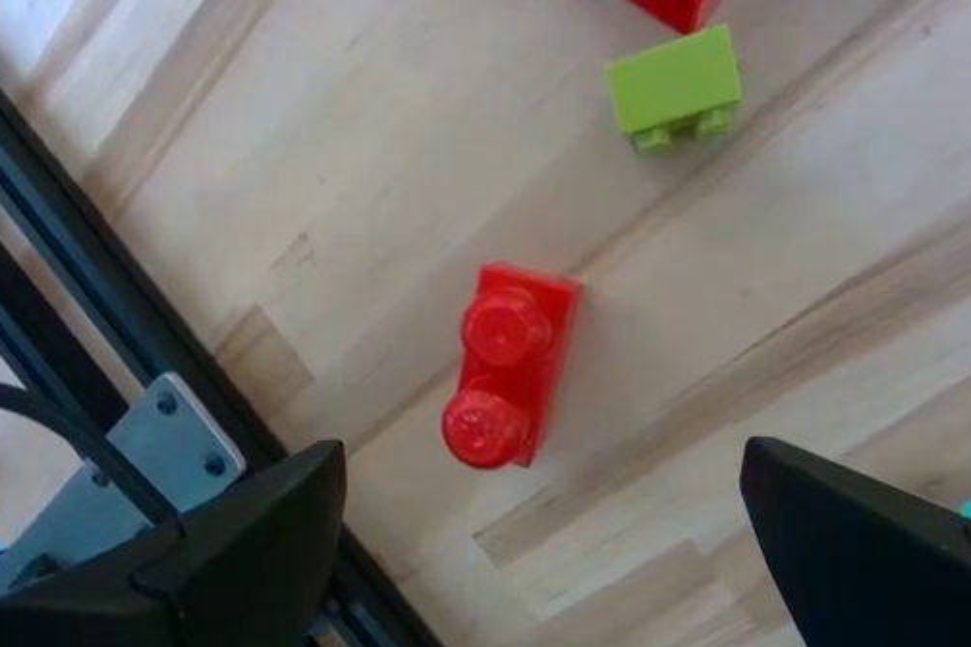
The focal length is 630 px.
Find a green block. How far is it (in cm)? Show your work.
Position in the image: (676, 93)
Opposite edges: (615, 108), (738, 74)
Apparent size = sqrt((738 - 615)**2 + (108 - 74)**2) = 128 px
Real size ~ 3.1 cm
Depth = focal length * real size / apparent size = 630 * 3.1 / 128 = 15.3 cm
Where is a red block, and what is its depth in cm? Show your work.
Position in the image: (522, 308)
Opposite edges: (481, 469), (529, 274)
Apparent size = sqrt((529 - 481)**2 + (469 - 274)**2) = 201 px
Real size ~ 6.3 cm
Depth = focal length * real size / apparent size = 630 * 6.3 / 201 = 19.7 cm
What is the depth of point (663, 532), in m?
0.222
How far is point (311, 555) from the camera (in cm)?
9.2
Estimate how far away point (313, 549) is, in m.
0.092
